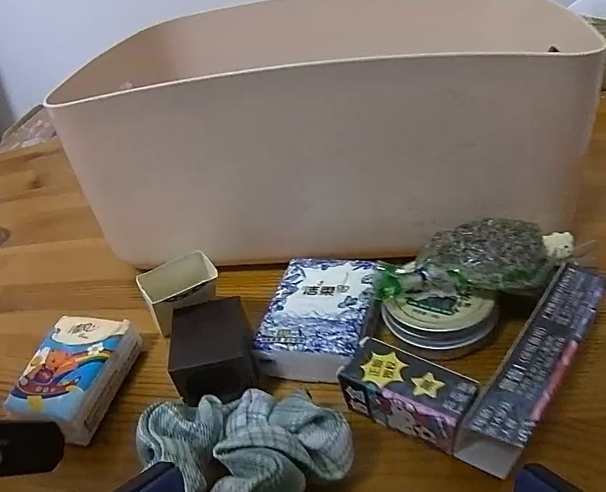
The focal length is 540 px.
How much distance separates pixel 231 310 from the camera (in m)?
0.24

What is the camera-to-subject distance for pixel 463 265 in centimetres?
23.1

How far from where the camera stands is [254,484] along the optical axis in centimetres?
14.9

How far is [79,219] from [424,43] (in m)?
0.30

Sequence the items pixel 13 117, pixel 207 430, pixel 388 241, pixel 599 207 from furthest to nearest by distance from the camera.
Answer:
1. pixel 13 117
2. pixel 599 207
3. pixel 388 241
4. pixel 207 430

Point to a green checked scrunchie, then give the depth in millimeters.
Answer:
[243,457], 163 millimeters

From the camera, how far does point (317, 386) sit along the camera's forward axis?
0.765 feet

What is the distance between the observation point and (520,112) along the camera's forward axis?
0.735 feet

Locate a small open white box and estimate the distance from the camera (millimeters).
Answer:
(177, 284), 238 millimeters

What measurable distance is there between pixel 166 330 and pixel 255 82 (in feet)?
0.40

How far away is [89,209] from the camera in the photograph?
0.42m

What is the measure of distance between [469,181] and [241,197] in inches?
4.31

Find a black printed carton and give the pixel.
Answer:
(477,391)

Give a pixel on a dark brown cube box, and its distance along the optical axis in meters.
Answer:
[210,352], 0.218 meters

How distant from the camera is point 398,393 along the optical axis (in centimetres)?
19.5

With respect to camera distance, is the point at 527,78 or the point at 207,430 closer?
the point at 207,430

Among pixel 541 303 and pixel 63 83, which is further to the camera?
pixel 63 83

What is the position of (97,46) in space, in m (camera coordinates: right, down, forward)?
(-0.301, -0.300, 0.729)

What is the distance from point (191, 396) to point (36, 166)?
42.3cm

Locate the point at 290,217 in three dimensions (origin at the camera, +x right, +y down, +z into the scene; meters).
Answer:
(-0.006, -0.014, 0.276)

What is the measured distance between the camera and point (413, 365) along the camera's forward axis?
0.675 ft

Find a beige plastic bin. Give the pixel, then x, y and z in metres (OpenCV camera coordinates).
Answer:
[331,141], at (0.012, -0.047, 0.243)

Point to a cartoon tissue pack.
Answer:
(75,366)
